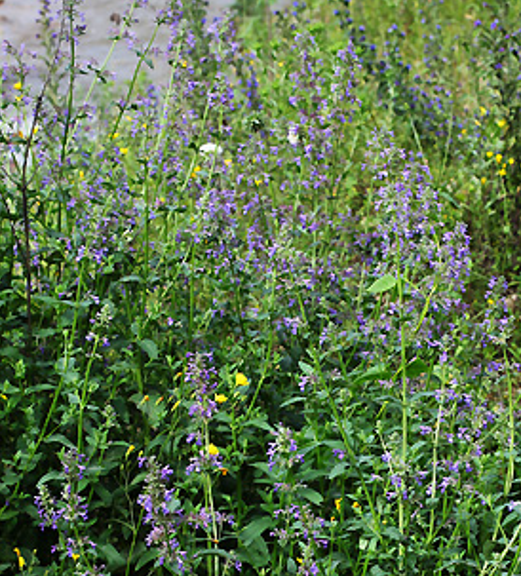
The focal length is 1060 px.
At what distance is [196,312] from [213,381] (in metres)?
0.49

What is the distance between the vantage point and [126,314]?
338 cm

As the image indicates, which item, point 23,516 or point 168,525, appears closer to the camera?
point 168,525

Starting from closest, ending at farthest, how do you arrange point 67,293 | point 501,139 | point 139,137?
point 67,293 → point 139,137 → point 501,139

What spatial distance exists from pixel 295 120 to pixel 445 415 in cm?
242

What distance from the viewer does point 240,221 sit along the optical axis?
4.57 meters

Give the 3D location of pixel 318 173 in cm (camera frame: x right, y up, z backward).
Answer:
(25, 47, -449)

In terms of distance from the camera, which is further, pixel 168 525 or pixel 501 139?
pixel 501 139

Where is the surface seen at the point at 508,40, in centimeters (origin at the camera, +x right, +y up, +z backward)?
(131, 130, -566)

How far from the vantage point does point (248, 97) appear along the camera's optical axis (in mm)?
5419

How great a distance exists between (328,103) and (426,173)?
535 millimetres

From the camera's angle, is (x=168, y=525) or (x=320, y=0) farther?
(x=320, y=0)

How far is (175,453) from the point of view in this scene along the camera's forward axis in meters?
2.97

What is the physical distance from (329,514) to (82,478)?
2.30ft

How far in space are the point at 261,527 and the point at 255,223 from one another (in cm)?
197

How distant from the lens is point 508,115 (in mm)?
5693

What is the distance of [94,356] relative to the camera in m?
2.92

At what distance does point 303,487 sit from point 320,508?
1.20 ft

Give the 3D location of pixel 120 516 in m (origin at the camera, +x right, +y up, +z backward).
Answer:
(-0.40, -0.65, -3.03)

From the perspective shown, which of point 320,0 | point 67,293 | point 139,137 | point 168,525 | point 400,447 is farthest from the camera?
point 320,0

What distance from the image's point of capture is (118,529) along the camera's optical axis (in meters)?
3.11

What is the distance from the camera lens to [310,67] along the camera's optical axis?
5.18m

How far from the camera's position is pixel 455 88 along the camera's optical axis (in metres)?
6.62
